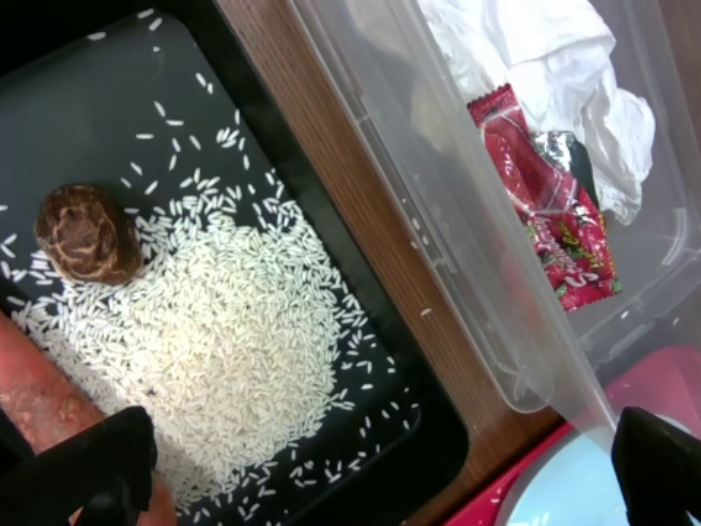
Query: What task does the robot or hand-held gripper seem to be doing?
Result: It seems to be sorting or clearing food and trash items between a tray and a bin.
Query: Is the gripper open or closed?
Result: Wide open
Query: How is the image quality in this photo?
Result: Fairly clear, slightly soft and grainy
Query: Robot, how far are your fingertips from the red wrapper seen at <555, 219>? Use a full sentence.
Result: The Euclidean distance from the gripper fingertips to the red wrapper seen at <555, 219> is 17.7 cm.
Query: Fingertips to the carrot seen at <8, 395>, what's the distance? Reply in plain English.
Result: Straight-line range from the fingertips to the carrot seen at <8, 395>: 18.1 cm.
